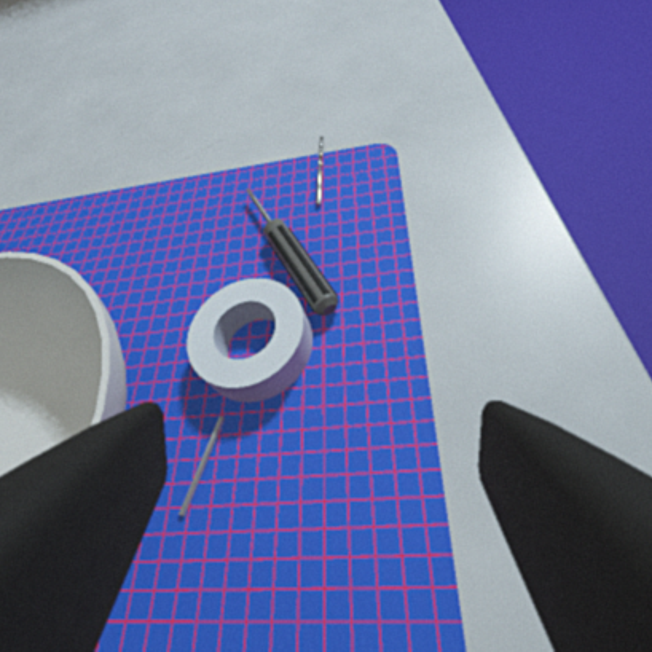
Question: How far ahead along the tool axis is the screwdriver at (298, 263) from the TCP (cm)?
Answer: About 16.3 cm

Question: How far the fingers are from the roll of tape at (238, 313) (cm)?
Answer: About 15.9 cm

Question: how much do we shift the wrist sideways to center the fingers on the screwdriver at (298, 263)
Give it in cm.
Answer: Left by 1.2 cm

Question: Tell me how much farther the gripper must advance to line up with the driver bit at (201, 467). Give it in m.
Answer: About 0.106 m

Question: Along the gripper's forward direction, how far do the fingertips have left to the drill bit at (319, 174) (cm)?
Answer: About 22.5 cm

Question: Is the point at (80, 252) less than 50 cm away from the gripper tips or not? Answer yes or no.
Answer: Yes

